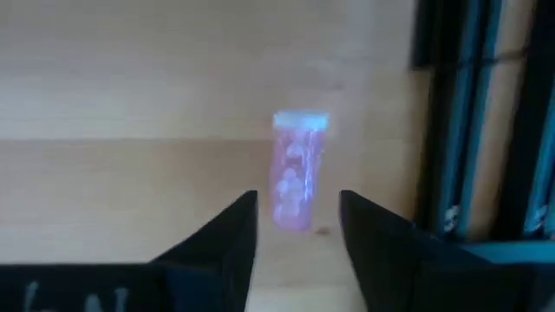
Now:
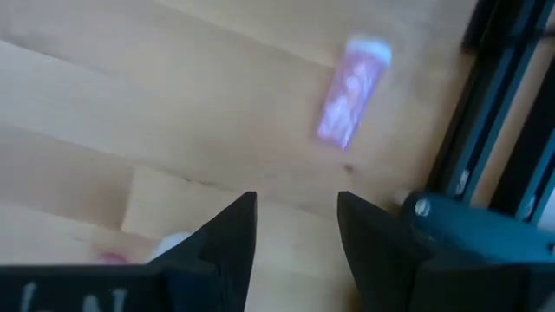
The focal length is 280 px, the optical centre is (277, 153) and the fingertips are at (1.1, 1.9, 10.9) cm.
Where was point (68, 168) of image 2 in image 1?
out of view
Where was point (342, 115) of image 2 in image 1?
[293, 189]
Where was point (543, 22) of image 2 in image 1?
[491, 43]
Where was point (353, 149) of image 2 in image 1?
[320, 211]
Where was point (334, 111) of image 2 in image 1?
[284, 188]
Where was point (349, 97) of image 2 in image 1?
[296, 166]
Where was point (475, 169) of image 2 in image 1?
[461, 203]
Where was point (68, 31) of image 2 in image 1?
out of view
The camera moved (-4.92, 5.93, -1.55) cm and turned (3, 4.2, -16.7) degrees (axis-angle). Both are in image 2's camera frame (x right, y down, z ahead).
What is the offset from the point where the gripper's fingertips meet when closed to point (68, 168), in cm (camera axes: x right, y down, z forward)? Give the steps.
Same point in image 1: out of view, so can't triangulate
Depth ~ 17.1 cm
Right of the camera ~ -13.0 cm
Down from the camera ~ 0.9 cm
From the fingertips = (right, down, depth) - fingertips = (-13.0, 0.9, 17.1) - (1.1, 1.9, 10.9) = (-14.1, -1.0, 6.2) cm
Between the fingers? no
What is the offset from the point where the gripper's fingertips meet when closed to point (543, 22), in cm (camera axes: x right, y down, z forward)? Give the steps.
Same point in image 1: (491, 43)
Lens distortion: small
Corrected for the turn = (491, 43) rotated by (-3, -4.2, 16.7) degrees = (477, 123)
Disparity in y = 123 - 22 = 101 px
Pixels from centre = 123 - 153 = -30 px
Depth = (focal length * move down - pixels from centre * move ahead) / disparity = (280 * 5.93 - (-30) * (-1.55)) / 101 = (1660.4 - 46.5) / 101 = 1613.9 / 101 = 16.0 cm
Right of the camera ~ 15.4 cm
Down from the camera ~ -7.5 cm
From the fingertips = (right, down, depth) - fingertips = (15.4, -7.5, 16.0) - (1.1, 1.9, 10.9) = (14.3, -9.4, 5.1) cm
Between the fingers? no
